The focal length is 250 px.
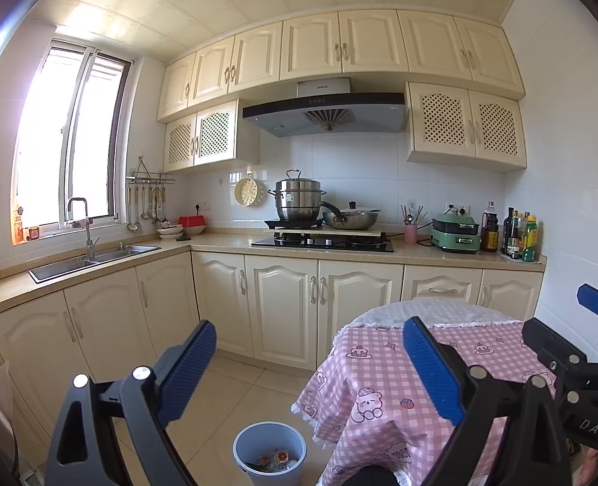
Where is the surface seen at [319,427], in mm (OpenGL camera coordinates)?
(47, -457, -485)

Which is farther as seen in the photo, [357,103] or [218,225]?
[218,225]

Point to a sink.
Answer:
(98, 259)

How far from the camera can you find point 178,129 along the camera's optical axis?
5.424 feet

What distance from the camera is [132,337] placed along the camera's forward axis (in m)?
0.960

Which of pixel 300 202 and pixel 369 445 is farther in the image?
pixel 300 202

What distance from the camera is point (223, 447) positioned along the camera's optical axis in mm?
756

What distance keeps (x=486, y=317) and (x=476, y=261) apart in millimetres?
463

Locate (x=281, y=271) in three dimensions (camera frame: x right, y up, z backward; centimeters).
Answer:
(-8.8, -14.3, -122.8)

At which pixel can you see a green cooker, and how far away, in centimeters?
(453, 234), 103.9 centimeters

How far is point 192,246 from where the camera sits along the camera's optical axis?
1399 millimetres

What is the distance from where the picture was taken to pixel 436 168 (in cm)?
138.8

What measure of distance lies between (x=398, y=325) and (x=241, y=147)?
1.462 metres

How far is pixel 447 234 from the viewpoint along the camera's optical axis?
1.067 m

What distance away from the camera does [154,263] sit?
44.58 inches

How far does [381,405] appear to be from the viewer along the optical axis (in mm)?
312

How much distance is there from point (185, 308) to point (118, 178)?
1087mm

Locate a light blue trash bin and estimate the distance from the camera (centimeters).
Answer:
(270, 457), 66.8 centimeters

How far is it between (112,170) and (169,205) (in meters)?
0.601

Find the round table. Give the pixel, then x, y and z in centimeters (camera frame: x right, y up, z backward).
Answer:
[386,385], at (15.1, -24.8, -35.7)

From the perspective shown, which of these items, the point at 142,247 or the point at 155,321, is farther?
the point at 142,247
